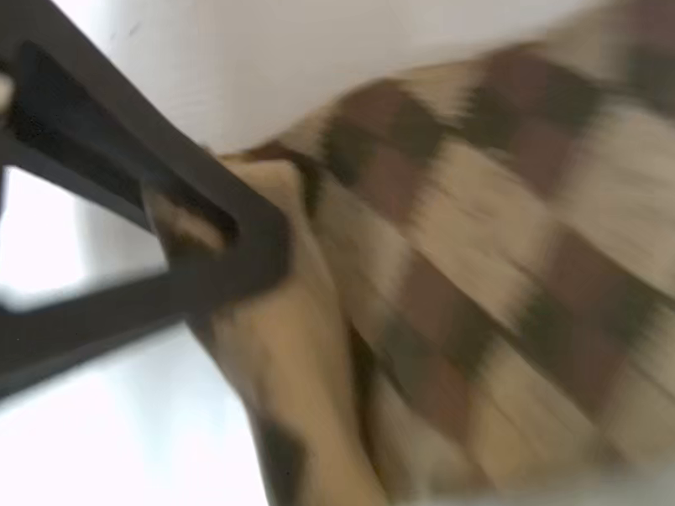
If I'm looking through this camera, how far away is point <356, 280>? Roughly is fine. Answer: roughly 12 centimeters
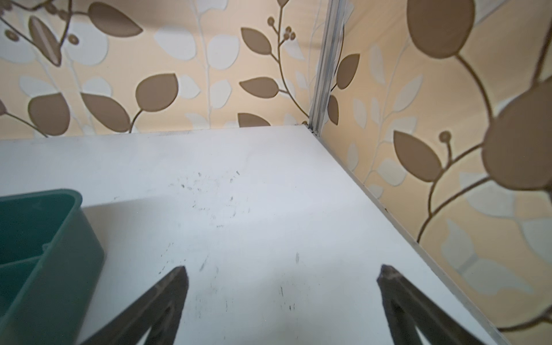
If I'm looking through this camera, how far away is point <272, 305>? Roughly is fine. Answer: roughly 21 centimeters
